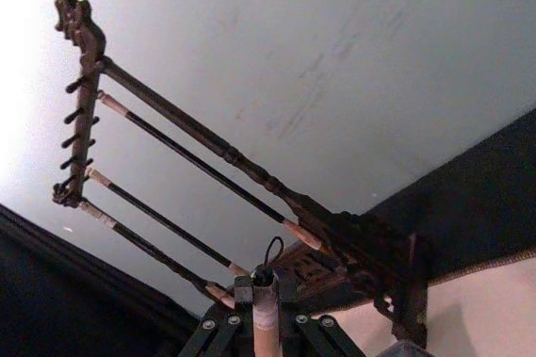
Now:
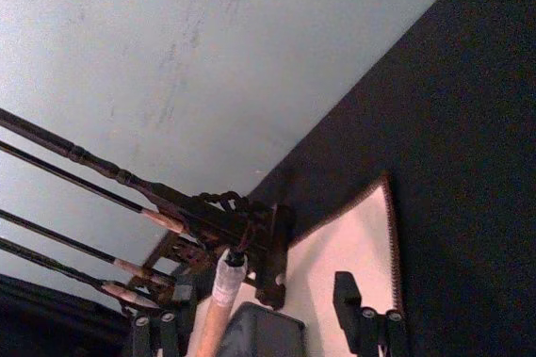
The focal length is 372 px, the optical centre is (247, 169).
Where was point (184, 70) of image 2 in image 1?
[324, 82]
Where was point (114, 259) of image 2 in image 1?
[229, 263]
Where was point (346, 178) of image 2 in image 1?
[515, 220]
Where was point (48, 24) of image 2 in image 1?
[199, 25]
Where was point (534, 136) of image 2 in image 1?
out of view
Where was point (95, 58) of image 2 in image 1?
[236, 62]
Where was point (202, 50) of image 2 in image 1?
[350, 63]
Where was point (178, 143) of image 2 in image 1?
[296, 155]
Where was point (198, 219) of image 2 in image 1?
[341, 238]
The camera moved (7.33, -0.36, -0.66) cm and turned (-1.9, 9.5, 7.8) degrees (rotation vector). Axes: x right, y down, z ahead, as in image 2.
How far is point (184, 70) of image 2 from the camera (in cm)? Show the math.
Same point in image 1: (324, 82)
Lens distortion: small
Without the rotation = (324, 82) rotated by (1.9, -9.5, -7.8) degrees = (249, 65)
Disparity in x = 249 − 184 = 65 px
Pixels from centre = 249 − 247 = 2 px
Depth = (focal length × move right − pixels from centre × move ahead) ÷ disparity = (372 × 7.33 − 2 × (-0.66)) ÷ 65 = (2726.76 − (-1.32)) ÷ 65 = 2728.08 ÷ 65 = 42.0 cm
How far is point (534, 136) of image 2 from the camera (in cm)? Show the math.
Same point in image 1: out of view, so can't triangulate
Estimated depth ≈ 17.1 cm
